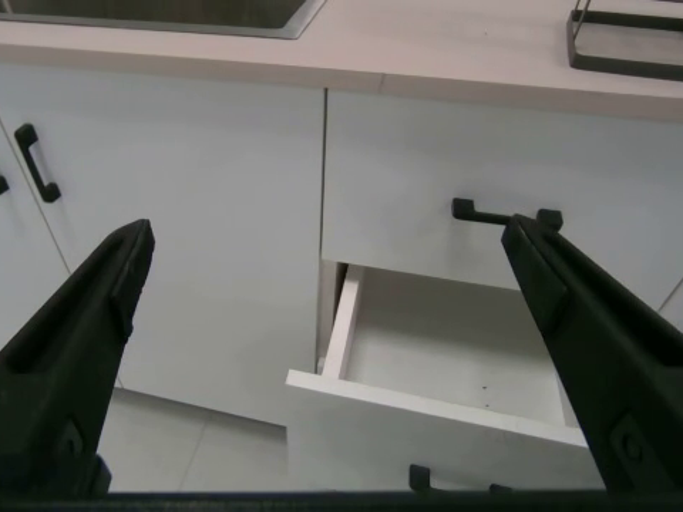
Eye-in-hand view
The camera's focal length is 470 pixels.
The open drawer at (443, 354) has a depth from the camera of 0.672 m.
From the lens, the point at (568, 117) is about 0.410 m away.
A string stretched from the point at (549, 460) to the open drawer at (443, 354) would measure 0.260 m.
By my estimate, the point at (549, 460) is 0.417 m from the camera.
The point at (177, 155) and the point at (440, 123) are 0.274 m apart.
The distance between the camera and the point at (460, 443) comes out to 0.434 m.
